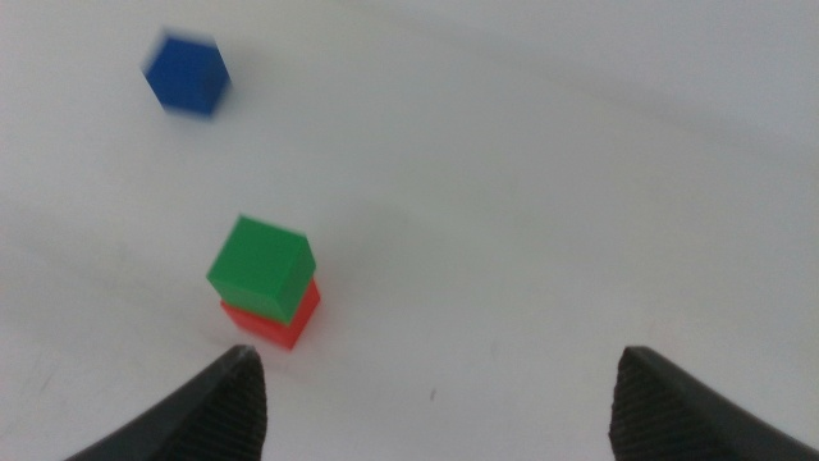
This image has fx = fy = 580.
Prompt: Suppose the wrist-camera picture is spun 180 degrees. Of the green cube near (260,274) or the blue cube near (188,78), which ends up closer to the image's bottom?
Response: the blue cube

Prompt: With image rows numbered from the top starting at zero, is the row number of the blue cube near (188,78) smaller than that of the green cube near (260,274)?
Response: yes

